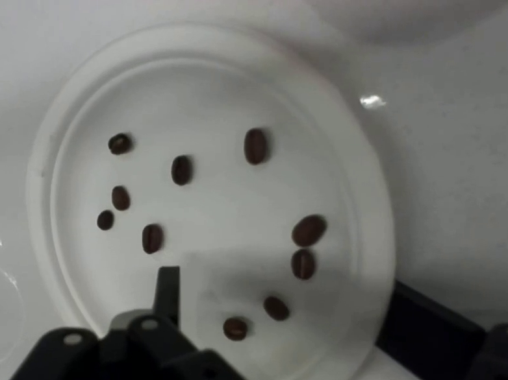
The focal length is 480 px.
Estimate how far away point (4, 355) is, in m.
0.271
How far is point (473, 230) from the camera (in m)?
0.139
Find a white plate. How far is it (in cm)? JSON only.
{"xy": [188, 83], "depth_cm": 16.5}
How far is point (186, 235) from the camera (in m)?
0.185
